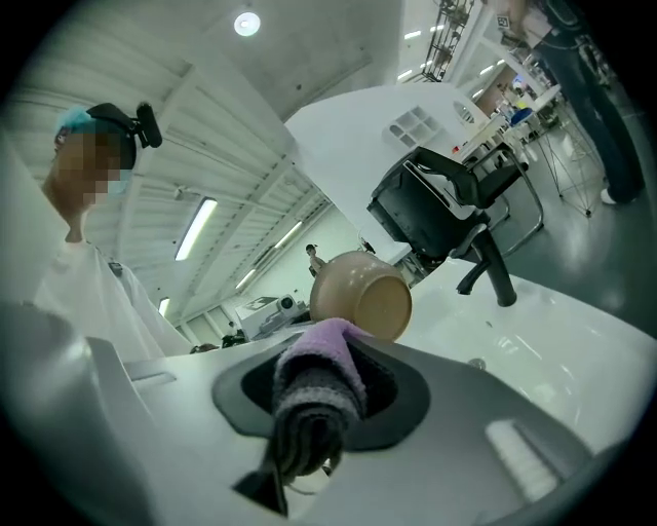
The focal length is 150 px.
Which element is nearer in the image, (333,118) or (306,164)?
(306,164)

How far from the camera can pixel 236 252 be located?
12.941 ft

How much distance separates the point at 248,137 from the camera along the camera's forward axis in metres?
1.558

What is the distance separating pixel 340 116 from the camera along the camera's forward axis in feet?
7.705

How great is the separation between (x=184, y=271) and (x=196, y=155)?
8.565 ft

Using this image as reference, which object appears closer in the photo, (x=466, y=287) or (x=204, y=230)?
(x=466, y=287)

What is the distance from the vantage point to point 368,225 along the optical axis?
1.824 meters

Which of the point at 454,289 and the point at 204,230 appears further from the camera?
the point at 204,230

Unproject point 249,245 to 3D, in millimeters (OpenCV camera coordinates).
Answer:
(-2147, -376, 4246)

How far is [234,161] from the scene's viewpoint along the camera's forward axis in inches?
68.17

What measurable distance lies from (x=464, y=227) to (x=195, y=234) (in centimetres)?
315.6

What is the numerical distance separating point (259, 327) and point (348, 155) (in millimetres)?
2958

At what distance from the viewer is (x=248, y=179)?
2213 millimetres

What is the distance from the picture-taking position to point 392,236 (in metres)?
1.742

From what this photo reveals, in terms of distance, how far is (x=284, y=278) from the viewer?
565.1cm

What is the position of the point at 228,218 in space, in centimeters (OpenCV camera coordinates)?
(-180.4, -74.8, 262.1)

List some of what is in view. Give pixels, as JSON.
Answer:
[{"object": "bunched purple-and-grey knit cloth", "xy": [311, 386]}]

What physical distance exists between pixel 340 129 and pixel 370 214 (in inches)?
76.24
